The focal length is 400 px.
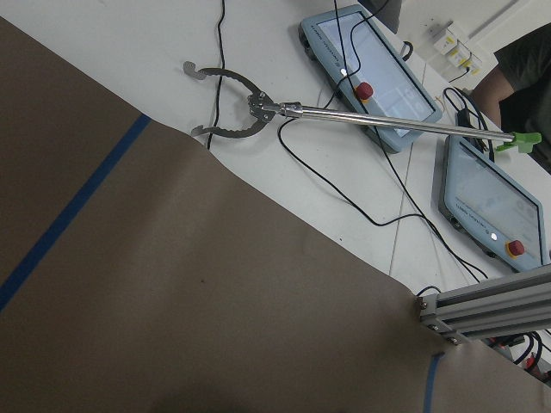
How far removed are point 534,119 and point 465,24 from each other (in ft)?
3.42

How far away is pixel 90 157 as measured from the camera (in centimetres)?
33.8

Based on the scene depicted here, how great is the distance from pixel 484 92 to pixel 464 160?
1.698ft

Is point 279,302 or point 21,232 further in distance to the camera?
point 279,302

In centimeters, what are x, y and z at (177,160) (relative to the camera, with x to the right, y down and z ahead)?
(-9.3, -4.6, 38.0)

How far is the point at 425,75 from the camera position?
944 millimetres

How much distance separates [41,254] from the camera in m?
0.29

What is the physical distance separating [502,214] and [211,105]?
62.6 centimetres

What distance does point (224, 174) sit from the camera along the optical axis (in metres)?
0.40

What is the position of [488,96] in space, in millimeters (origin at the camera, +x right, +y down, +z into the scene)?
(636, -336, 1196)

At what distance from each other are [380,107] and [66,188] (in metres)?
0.58

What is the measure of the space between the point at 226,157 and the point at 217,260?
0.22m

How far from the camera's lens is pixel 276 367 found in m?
0.35

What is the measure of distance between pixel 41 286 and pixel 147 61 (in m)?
0.36

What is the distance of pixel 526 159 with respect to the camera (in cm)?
105.1

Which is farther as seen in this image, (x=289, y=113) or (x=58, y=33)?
(x=289, y=113)

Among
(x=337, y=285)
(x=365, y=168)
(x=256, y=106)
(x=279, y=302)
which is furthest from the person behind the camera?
(x=365, y=168)

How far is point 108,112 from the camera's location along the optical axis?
362mm

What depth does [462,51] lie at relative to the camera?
6.872ft

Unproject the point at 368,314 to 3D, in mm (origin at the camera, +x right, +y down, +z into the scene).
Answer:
(99, 113, 429)

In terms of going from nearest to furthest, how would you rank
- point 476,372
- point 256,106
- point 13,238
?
1. point 13,238
2. point 476,372
3. point 256,106

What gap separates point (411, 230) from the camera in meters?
0.69

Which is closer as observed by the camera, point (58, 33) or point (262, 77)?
point (58, 33)
